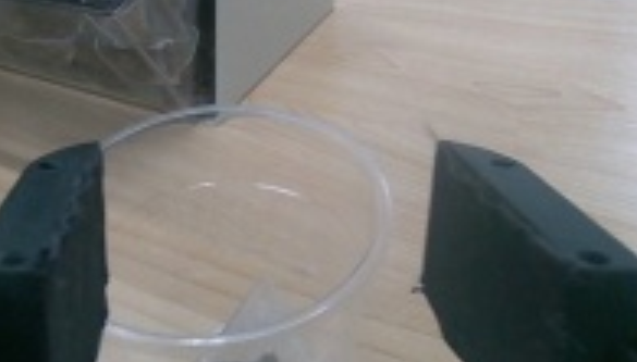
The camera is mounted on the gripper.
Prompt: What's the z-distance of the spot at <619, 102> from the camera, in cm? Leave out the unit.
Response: 32.7

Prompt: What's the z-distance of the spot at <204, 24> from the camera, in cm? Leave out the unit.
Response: 30.9

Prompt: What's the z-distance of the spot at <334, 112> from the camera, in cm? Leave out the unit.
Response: 33.2

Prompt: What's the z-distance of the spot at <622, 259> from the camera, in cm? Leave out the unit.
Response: 7.8

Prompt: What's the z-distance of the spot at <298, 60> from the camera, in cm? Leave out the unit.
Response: 36.8

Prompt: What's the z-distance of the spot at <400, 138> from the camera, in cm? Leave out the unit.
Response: 31.3

